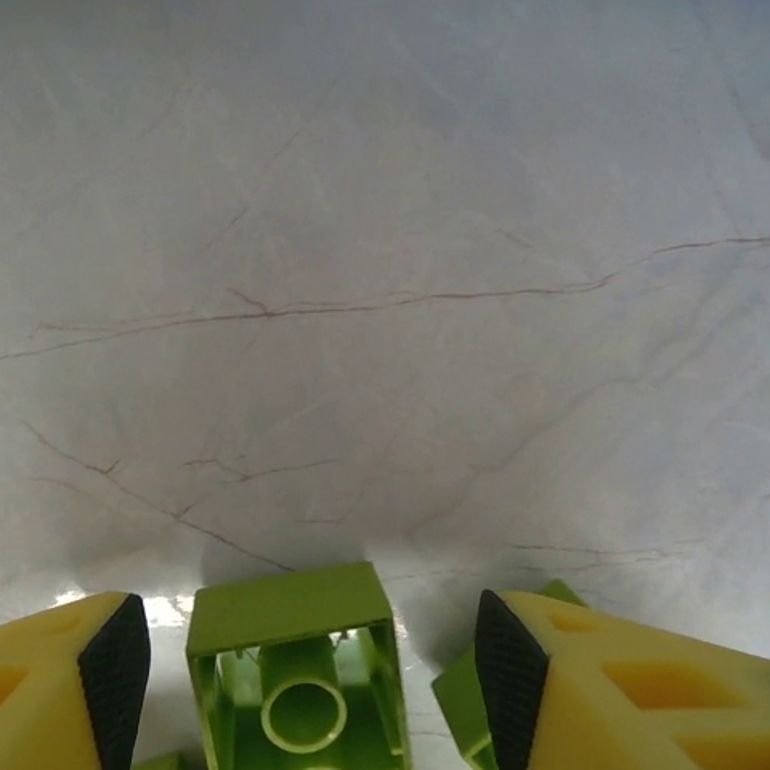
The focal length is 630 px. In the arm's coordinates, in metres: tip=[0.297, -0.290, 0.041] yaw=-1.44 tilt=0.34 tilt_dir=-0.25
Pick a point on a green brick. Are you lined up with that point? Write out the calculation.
Green brick: pixel (292, 682)
Spot straight below the gripper: (305, 602)
Offset right in the image ≈ -0.002 m
Offset up in the image ≈ -0.011 m
Image right, in the arm's axes = (cos(yaw), sin(yaw)) = (cos(-1.44), sin(-1.44)) = (0.130, -0.991)
Image up, in the arm's axes = (-sin(yaw), cos(yaw)) = (0.991, 0.130)
Move = offset right * image right + offset up * image up = -0.002 * (0.130, -0.991) + (-0.011) * (0.991, 0.130) = (-0.011, 0.001) m
Target = tip + move = (0.297, -0.290) + (-0.011, 0.001) = (0.286, -0.289) m
Distance to move = sqrt((-0.011)^2 + 0.001^2) = 0.011 m
Lined up (within 0.02 m)? 0.011 < 0.02, so yes
